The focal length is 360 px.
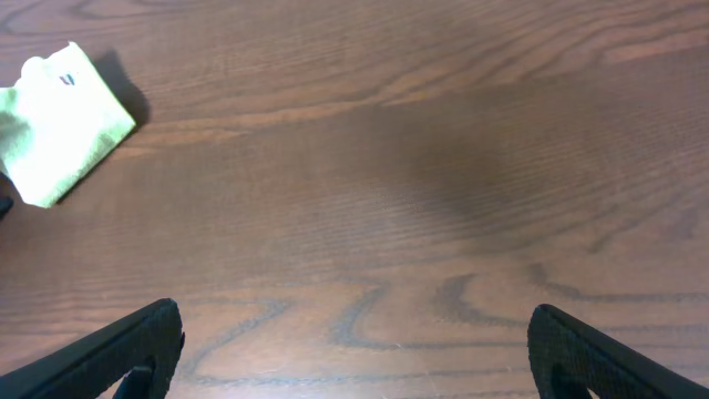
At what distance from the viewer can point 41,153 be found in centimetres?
36.0

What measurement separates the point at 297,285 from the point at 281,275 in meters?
0.017

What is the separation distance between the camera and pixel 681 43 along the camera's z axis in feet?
1.139

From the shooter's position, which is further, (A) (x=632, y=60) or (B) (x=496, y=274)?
(A) (x=632, y=60)

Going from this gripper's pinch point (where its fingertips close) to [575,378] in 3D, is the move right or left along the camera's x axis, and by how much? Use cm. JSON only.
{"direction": "right", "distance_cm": 4.8}

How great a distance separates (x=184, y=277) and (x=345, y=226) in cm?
15.8

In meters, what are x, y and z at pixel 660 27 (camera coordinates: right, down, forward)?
(0.309, -0.171, 0.356)

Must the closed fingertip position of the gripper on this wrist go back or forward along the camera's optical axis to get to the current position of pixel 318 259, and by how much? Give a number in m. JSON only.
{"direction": "forward", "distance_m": 0.229}

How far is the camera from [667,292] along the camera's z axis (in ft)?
0.915

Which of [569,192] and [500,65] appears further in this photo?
[500,65]

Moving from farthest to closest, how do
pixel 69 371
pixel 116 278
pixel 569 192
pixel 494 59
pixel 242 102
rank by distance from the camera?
pixel 242 102 → pixel 494 59 → pixel 116 278 → pixel 569 192 → pixel 69 371

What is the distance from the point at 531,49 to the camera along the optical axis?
1.207ft

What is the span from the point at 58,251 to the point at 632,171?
555 millimetres

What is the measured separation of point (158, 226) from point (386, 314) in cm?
23.8

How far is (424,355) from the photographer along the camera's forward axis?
0.942 ft

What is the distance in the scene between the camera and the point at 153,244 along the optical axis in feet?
1.153

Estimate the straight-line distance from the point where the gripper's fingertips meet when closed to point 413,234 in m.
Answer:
0.233

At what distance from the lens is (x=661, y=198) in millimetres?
302

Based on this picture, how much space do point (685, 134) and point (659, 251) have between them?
114 mm

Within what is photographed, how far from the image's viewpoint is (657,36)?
13.92 inches

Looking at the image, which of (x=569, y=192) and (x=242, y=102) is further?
(x=242, y=102)

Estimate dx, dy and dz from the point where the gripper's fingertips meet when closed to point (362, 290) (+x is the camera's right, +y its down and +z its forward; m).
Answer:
(0.010, 0.045, 0.215)

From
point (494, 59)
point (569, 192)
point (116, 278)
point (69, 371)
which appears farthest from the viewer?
point (494, 59)

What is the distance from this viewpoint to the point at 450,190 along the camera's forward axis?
0.330 metres

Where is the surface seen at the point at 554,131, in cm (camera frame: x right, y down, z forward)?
(19.1, -6.3, 33.5)

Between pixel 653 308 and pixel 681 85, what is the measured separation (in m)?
0.212

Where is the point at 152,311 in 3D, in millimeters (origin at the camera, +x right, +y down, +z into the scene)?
(-47, 27, 84)
